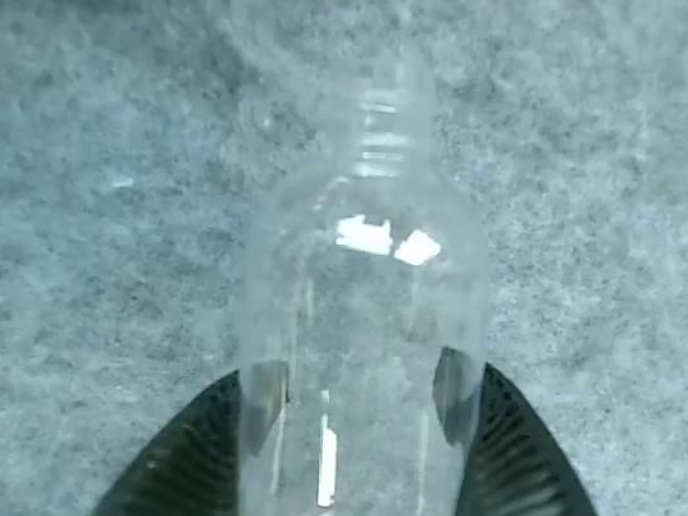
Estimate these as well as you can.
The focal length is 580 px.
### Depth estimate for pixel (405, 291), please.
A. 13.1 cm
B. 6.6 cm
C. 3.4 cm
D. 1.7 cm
A. 13.1 cm

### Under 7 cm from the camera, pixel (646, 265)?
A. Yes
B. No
B. No

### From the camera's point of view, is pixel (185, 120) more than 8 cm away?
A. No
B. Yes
B. Yes

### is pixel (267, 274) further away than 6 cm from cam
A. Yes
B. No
A. Yes

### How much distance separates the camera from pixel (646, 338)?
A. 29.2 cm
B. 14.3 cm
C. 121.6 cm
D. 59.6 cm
B. 14.3 cm

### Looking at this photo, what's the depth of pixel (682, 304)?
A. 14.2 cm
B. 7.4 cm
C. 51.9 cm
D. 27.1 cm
A. 14.2 cm

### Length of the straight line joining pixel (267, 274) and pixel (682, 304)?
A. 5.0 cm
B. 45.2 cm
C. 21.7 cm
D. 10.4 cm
D. 10.4 cm

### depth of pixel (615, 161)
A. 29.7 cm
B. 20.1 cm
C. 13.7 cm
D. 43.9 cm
C. 13.7 cm

